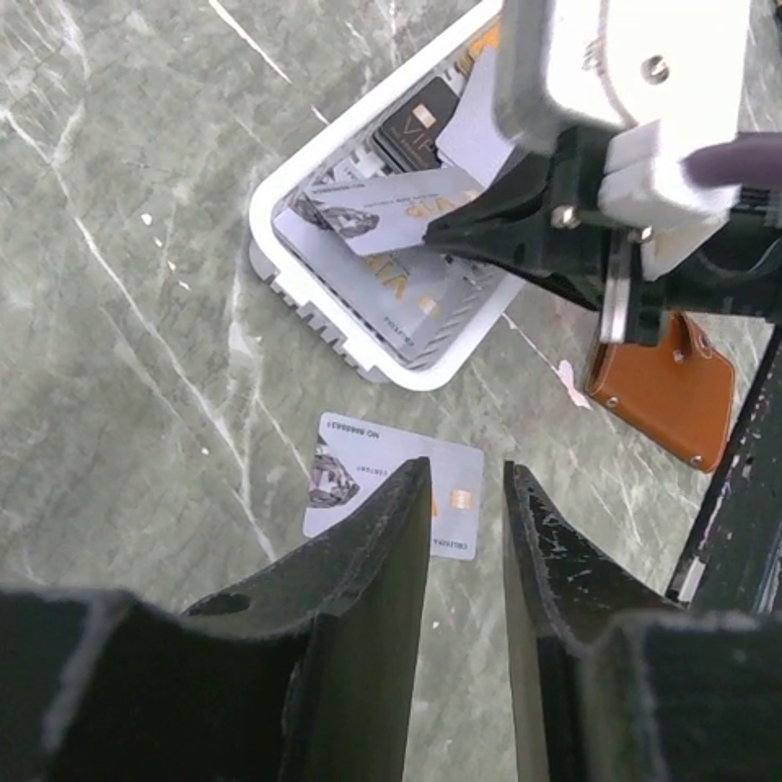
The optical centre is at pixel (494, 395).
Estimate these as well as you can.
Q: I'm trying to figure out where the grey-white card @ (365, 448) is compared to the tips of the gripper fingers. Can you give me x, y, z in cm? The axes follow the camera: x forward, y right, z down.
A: (16.4, -5.1, 0.6)
